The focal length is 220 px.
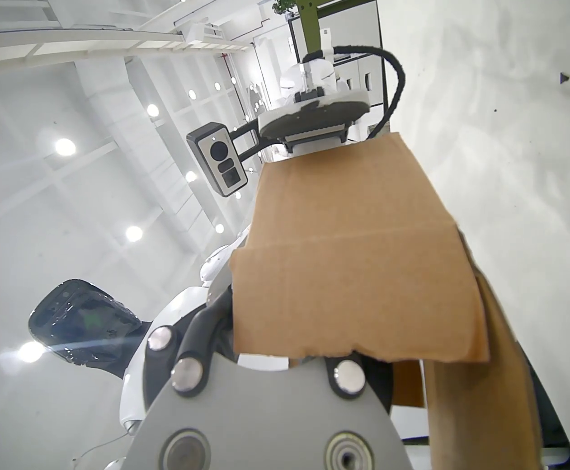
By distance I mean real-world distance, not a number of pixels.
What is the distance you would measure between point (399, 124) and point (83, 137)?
468.5 cm

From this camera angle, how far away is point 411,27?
0.946 feet

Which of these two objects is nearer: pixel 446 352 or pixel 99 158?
pixel 446 352

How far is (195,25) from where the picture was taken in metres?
3.397

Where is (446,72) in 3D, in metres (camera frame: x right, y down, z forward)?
(0.206, -0.206, 0.246)

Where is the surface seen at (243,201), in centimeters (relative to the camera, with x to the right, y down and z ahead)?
(-117.7, -98.5, 608.1)

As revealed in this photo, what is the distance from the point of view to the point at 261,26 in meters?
4.321

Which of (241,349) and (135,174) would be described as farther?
(135,174)

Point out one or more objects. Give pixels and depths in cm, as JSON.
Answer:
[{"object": "carton", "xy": [353, 278], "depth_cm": 7.2}]

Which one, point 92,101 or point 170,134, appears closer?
point 92,101

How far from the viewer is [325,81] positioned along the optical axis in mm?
220

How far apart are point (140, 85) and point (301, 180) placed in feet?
17.751

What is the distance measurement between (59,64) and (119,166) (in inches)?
69.94

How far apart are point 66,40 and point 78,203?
7.443ft

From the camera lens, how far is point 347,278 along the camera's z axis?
73mm

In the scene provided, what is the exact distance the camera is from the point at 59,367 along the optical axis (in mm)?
2384

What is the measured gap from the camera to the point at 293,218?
3.65 inches

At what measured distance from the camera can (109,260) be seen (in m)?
3.445
